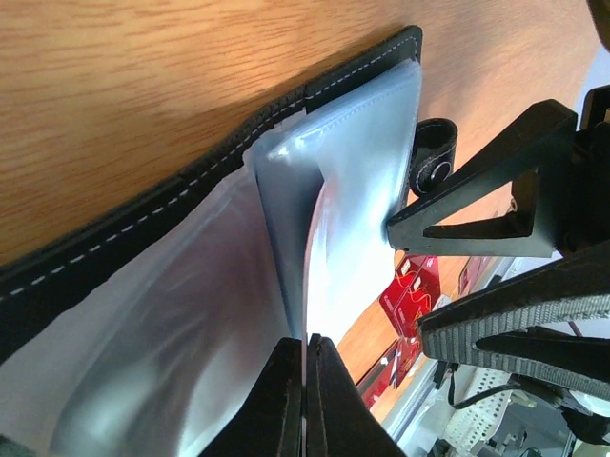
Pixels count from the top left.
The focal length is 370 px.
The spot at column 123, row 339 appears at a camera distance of 7 cm.
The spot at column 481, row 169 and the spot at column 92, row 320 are 13 cm apart.
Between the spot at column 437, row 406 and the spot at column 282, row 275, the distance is 58 cm.
